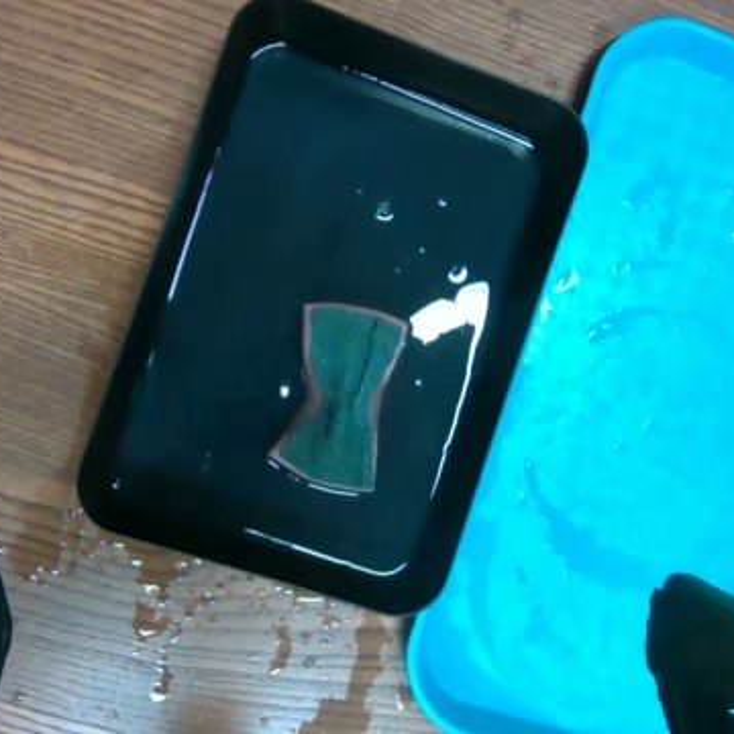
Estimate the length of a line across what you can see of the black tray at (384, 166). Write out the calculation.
Real size ≈ 28.0 cm
Edges: (248, 567), (422, 49)
Size in the image = sqrt((422 - 248)^2 + (567 - 49)^2) = 546 px
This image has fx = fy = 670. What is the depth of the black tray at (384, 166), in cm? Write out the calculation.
Distance from the camera = focal length * real size / size in the image = 670 * 28.0 / 546 = 34.4 cm
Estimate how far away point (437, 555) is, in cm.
34.6
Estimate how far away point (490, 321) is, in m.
0.364
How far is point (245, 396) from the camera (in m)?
0.351
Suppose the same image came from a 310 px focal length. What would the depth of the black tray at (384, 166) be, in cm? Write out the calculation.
Distance from the camera = focal length * real size / size in the image = 310 * 28.0 / 546 = 15.9 cm
